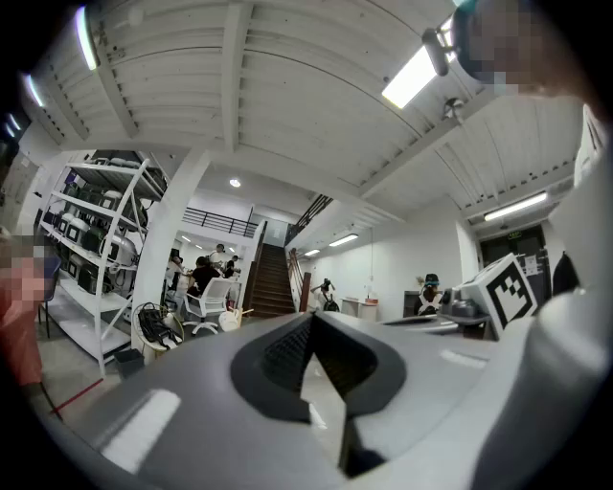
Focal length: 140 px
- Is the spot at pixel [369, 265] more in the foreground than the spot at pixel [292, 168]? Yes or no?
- No.
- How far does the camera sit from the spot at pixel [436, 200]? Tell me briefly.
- Looks like 1.96m.
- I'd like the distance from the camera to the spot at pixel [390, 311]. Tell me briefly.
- Maybe 2.36m.
